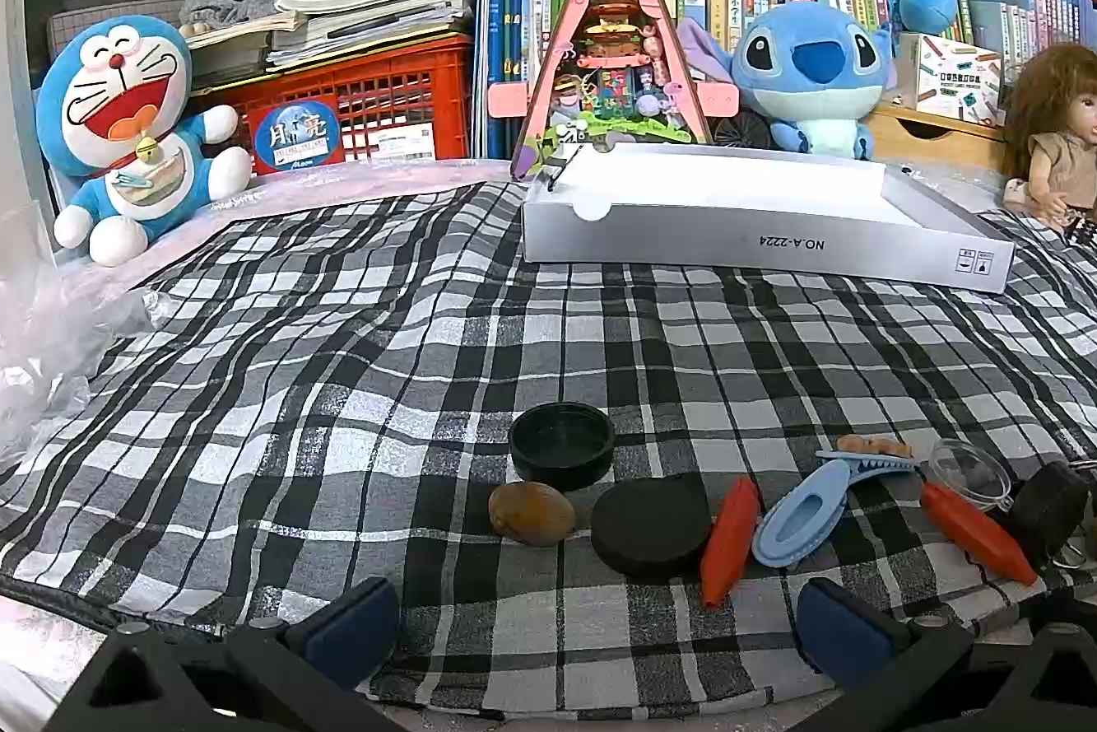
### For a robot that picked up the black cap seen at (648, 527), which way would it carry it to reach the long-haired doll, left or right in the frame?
Right

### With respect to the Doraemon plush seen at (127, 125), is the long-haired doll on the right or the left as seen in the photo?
Right

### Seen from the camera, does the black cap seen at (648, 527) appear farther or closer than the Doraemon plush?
Closer

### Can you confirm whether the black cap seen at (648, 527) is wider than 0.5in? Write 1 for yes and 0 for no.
1

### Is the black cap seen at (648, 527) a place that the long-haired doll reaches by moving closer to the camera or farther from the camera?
Closer

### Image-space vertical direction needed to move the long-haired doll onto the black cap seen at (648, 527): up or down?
Down

